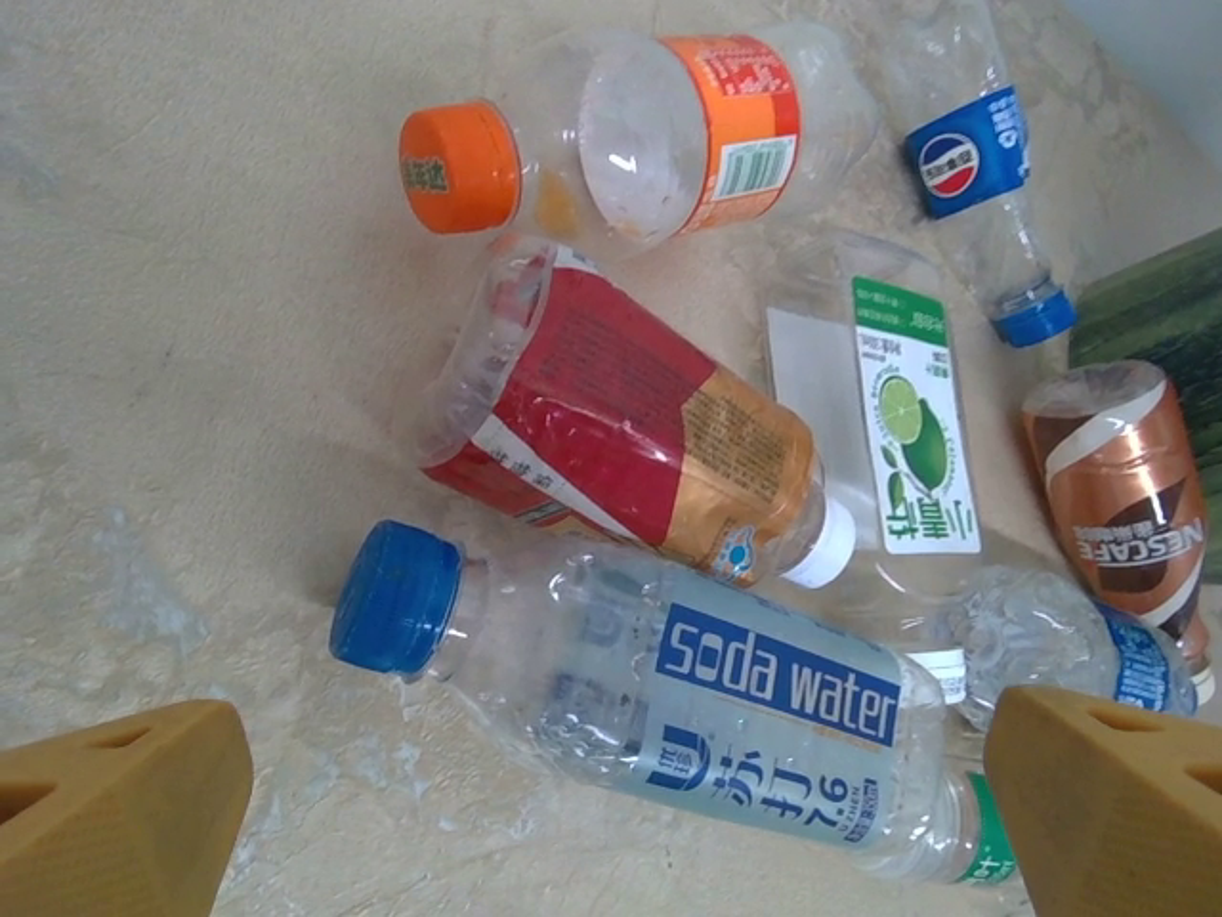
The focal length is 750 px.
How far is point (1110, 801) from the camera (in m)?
0.071
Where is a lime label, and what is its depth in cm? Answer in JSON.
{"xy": [927, 507], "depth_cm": 24.3}
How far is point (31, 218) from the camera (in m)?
0.164
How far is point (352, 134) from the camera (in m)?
0.208
